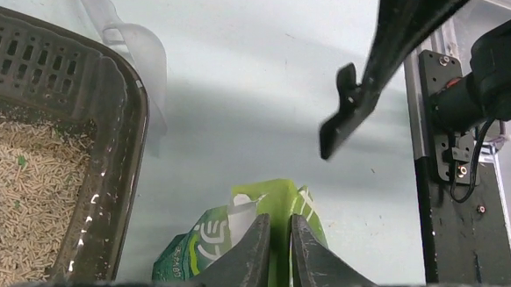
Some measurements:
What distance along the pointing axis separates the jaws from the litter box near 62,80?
~5.3 inches
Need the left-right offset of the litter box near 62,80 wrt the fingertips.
Left by 6.4 inches
